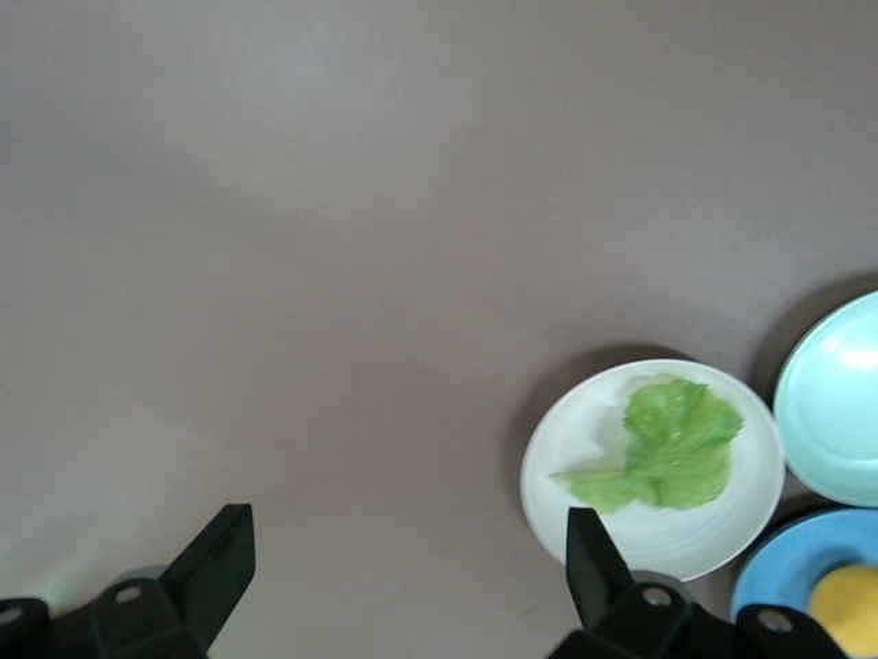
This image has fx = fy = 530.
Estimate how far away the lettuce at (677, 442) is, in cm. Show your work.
Actual size: about 14.4 cm
Opposite edges: (608, 513), (719, 399)
Size in pixels = sqrt((719 - 608)^2 + (513 - 399)^2) = 159 px
Distance from the camera = focal length * actual size / size in pixels = 530 * 14.4 / 159 = 48.0 cm
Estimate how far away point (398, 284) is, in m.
0.462
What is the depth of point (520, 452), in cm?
49.8
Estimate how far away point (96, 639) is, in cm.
9.5
